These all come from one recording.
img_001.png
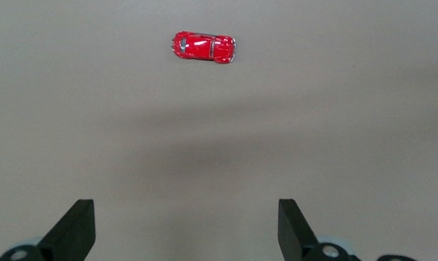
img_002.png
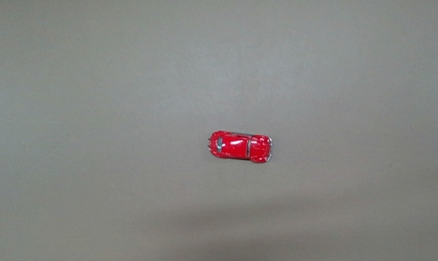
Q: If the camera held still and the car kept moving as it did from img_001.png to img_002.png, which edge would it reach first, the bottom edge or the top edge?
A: The bottom edge
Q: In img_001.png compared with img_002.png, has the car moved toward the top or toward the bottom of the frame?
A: Toward the top
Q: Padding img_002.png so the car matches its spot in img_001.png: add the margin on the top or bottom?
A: Bottom
